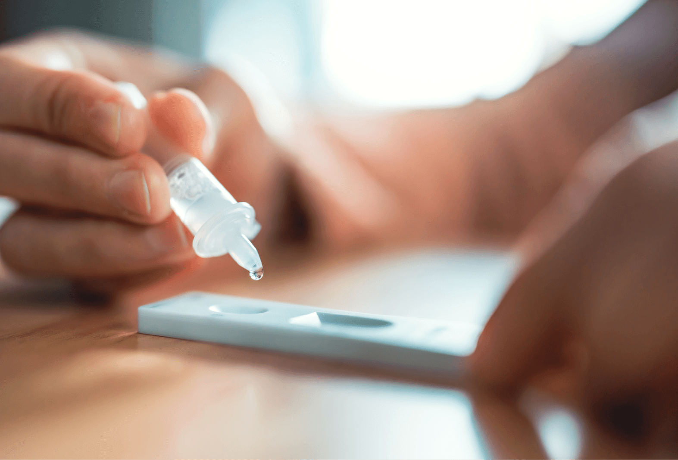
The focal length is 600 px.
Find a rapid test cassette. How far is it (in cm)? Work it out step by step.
Position in the image: (312, 332)
Opposite edges: (139, 311), (473, 348)
Span in pixels = √((473 - 139)² + (348 - 311)²) = 336 px
Physical span ≈ 5.3 cm
Distance = focal length · physical span / span in pixels = 600 · 5.3 / 336 = 9.5 cm
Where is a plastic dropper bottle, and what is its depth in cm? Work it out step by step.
Position in the image: (205, 203)
Opposite edges: (117, 82), (260, 278)
Span in pixels = √((260 - 117)² + (278 - 82)²) = 243 px
Physical span ≈ 4.5 cm
Distance = focal length · physical span / span in pixels = 600 · 4.5 / 243 = 11.1 cm
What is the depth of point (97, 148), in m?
0.119
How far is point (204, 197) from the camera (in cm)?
11.2
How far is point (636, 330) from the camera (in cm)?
6.7
